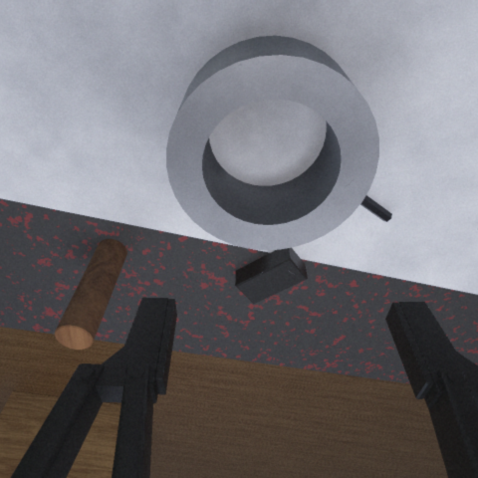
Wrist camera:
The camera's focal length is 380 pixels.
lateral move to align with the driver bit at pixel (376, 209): 85 mm right
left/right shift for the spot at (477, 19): 112 mm right
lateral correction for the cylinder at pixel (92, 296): 113 mm left
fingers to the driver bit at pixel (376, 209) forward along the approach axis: 129 mm
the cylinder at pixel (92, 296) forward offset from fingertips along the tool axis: 79 mm
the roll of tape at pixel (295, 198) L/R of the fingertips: right
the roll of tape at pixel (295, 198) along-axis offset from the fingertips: 114 mm
